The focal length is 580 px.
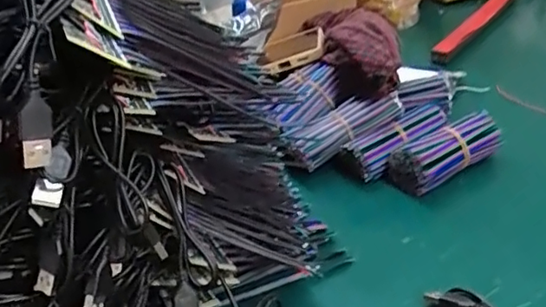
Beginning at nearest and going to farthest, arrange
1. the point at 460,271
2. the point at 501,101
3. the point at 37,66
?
the point at 37,66
the point at 460,271
the point at 501,101

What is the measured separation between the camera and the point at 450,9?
82.7cm

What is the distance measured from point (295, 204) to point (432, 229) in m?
0.109

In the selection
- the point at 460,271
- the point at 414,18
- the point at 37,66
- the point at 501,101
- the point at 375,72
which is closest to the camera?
the point at 37,66

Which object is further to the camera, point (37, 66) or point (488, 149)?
point (488, 149)

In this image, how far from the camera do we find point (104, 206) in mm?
333

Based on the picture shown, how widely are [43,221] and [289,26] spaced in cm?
48.5

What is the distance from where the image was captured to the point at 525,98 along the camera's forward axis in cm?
62.3

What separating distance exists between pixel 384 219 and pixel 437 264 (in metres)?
0.064

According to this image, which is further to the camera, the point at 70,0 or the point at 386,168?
the point at 386,168

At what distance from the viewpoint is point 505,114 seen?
0.610 m

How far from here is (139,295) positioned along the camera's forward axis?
33.4 centimetres

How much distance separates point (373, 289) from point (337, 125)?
0.533 ft

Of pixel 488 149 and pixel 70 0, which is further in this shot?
pixel 488 149

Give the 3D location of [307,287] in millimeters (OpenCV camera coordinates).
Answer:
(24, 93, 405)

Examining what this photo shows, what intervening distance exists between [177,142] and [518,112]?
403mm

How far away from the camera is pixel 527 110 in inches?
24.07

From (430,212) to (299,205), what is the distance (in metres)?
0.106

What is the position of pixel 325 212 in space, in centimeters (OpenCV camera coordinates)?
(4.3, 4.9, 47.7)

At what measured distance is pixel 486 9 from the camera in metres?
0.801

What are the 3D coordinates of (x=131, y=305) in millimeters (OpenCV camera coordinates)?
(-81, 87, 333)

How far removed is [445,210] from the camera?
1.555 ft

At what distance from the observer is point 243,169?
427mm
